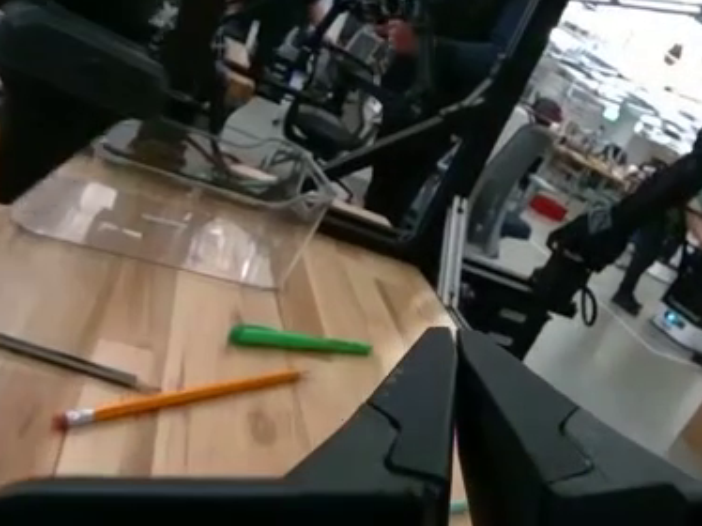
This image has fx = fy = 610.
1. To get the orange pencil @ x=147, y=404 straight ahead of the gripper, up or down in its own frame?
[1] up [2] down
2
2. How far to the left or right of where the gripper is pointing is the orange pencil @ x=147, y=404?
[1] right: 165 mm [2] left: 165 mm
2
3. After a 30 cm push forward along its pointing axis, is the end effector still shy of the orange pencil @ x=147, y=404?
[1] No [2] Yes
1
